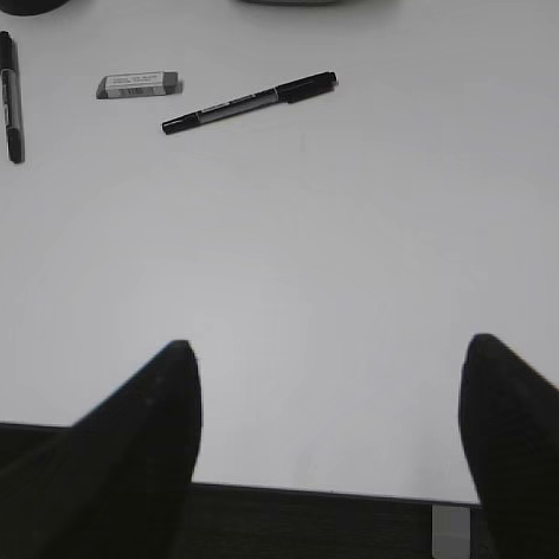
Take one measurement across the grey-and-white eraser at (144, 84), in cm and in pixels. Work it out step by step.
True size ≈ 6.3 cm
Opposite edges: (97, 87), (178, 82)
Size in pixels = √((178 − 97)² + (87 − 82)²) = 81 px
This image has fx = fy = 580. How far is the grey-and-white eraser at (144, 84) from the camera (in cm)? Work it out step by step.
Distance = focal length × true size / size in pixels = 580 × 6.3 / 81 = 45.1 cm
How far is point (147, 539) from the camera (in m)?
0.09
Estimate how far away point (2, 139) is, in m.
0.43
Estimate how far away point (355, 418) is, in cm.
33.2
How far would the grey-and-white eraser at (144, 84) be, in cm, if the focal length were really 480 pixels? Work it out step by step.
Distance = focal length × true size / size in pixels = 480 × 6.3 / 81 = 37.3 cm
